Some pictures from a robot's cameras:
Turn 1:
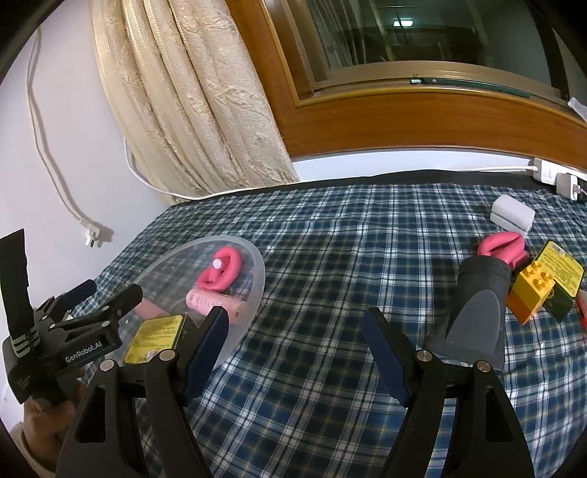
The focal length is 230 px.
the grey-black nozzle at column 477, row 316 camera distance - 11cm
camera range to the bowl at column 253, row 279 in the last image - 20cm
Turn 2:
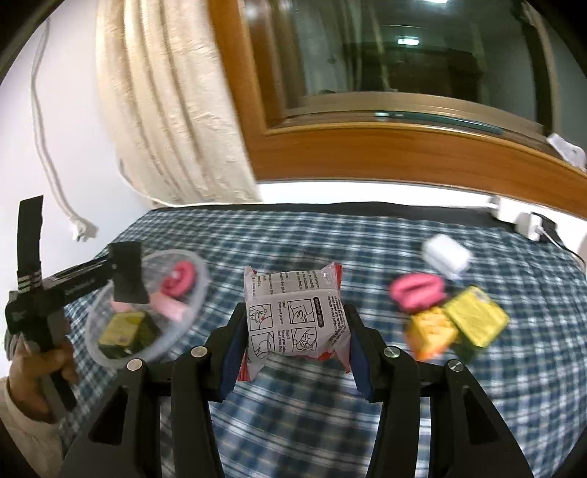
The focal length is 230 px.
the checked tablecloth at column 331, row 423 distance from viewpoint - 14cm
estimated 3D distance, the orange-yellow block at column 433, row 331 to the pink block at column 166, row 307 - 30cm
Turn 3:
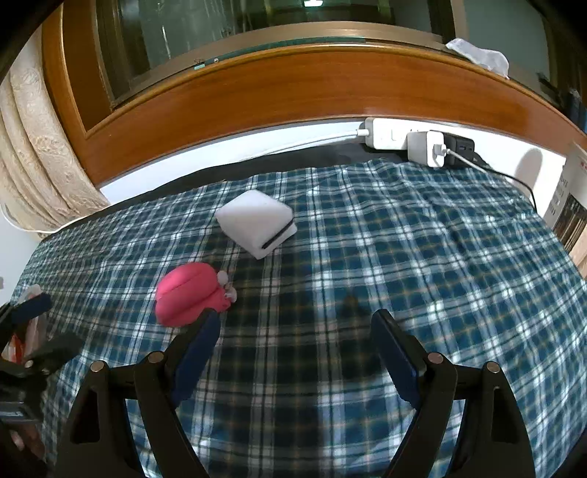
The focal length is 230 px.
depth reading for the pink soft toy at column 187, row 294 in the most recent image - 14cm
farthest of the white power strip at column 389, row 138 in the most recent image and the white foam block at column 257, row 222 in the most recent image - the white power strip
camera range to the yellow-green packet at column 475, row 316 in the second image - 16cm
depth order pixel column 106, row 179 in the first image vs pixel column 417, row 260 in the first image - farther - pixel column 106, row 179 in the first image
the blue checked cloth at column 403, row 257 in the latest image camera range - 16cm
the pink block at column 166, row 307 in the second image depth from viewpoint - 25cm
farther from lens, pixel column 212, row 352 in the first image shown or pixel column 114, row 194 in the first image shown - pixel column 114, row 194 in the first image shown
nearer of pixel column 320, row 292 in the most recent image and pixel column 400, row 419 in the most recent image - pixel column 400, row 419 in the most recent image
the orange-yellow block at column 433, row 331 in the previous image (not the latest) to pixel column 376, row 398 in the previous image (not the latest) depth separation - 9cm
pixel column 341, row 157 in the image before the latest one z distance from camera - 39cm
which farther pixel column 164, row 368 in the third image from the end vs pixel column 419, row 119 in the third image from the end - pixel column 419, row 119 in the third image from the end
